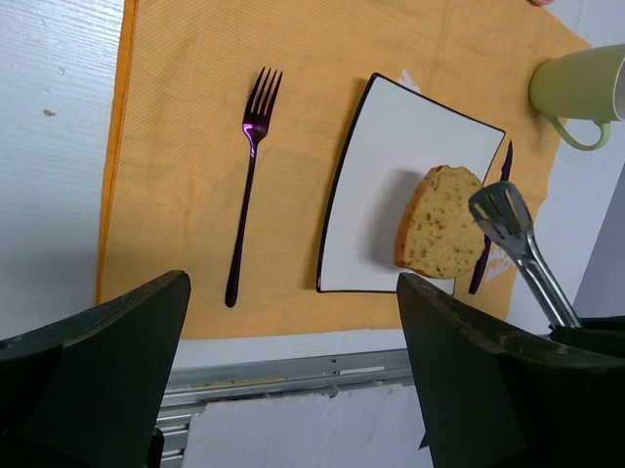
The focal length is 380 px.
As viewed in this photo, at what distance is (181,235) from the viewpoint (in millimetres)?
322

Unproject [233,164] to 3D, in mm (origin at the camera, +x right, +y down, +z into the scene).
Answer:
(-61, -62, 326)

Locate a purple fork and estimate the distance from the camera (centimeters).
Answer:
[249, 186], 33.8 centimeters

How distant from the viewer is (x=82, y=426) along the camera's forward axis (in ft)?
0.256

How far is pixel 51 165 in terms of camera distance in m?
0.267

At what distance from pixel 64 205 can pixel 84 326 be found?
231 mm

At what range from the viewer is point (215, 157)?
0.317 metres

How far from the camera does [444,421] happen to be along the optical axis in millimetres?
103

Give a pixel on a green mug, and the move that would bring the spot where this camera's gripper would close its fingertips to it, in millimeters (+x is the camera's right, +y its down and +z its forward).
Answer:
[581, 88], offset (322, -188, 284)

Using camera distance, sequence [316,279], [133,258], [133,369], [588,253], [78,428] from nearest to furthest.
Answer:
[78,428], [133,369], [133,258], [316,279], [588,253]

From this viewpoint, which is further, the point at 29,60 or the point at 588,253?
the point at 588,253

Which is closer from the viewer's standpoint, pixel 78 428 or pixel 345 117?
pixel 78 428

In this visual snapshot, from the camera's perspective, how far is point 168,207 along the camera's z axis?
1.020ft

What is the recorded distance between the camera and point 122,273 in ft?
1.008

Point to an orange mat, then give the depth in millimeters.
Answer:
(177, 146), 301 millimeters

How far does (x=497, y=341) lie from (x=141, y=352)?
0.091 m

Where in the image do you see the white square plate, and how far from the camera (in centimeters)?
(381, 175), 39.3 centimeters

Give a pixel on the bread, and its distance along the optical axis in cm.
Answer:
(439, 224), 40.3 cm

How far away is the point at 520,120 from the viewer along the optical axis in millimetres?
495

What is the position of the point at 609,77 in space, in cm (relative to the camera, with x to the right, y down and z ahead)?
(32.7, -17.2, 40.8)

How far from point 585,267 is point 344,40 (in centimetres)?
65.8

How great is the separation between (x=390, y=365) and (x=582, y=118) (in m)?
0.388
